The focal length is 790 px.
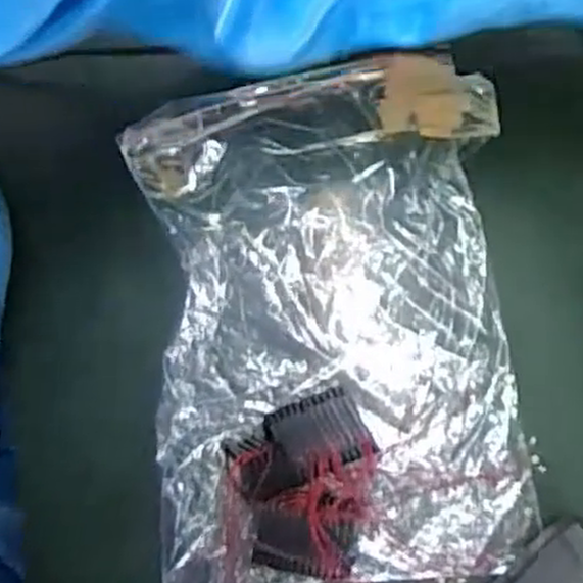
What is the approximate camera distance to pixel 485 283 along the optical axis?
16.48 inches

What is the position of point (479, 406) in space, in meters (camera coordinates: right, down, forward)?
(0.095, 0.058, 0.406)

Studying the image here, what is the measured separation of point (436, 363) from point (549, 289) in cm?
8.4

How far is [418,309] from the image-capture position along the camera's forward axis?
1.377 feet

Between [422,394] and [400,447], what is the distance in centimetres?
2.9

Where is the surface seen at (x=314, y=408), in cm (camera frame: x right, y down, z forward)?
(1.2, 5.8, 39.6)

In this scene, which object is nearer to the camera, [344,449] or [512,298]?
[344,449]

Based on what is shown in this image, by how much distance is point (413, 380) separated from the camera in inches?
16.24

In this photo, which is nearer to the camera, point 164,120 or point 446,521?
point 446,521

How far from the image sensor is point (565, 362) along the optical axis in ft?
1.407

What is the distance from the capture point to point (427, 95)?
44.0 cm

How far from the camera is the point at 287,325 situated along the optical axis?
16.68 inches

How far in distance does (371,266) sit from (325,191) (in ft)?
0.163

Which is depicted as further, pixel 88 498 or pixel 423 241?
pixel 88 498

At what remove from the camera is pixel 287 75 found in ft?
1.478

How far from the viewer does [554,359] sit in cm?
43.2

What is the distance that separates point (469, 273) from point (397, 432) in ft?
0.301

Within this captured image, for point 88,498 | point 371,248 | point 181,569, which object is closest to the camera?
point 181,569

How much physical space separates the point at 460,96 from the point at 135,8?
0.183 meters

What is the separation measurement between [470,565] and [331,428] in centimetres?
9.5

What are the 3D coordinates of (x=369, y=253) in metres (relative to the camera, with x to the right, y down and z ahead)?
(0.042, -0.020, 0.426)

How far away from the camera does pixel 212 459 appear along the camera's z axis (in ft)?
1.353

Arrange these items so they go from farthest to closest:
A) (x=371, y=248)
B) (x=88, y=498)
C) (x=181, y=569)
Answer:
(x=88, y=498)
(x=371, y=248)
(x=181, y=569)
